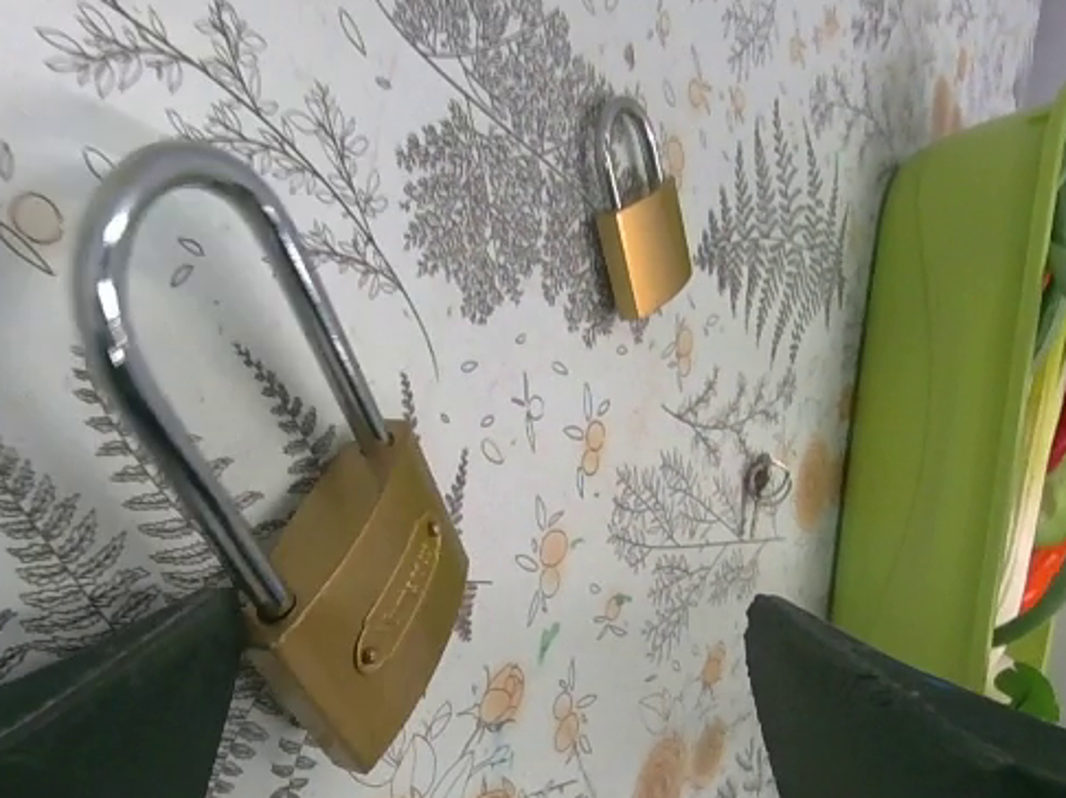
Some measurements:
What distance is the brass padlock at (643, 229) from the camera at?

24.1cm

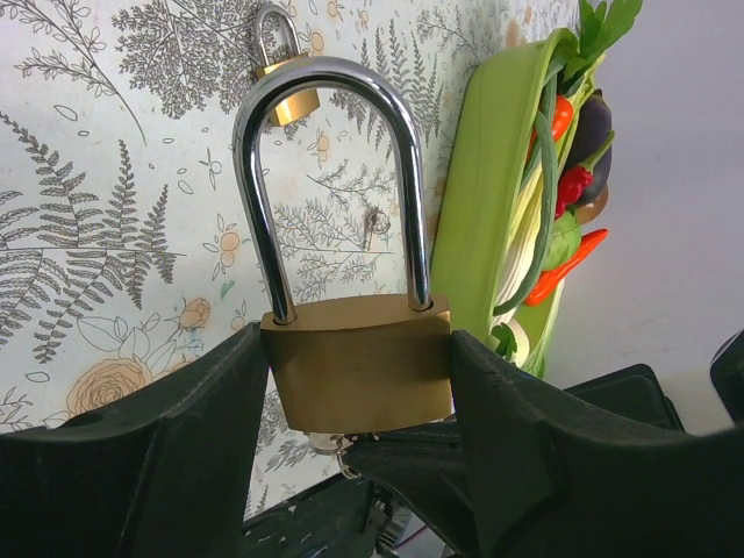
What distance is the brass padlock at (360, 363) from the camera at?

13.2cm

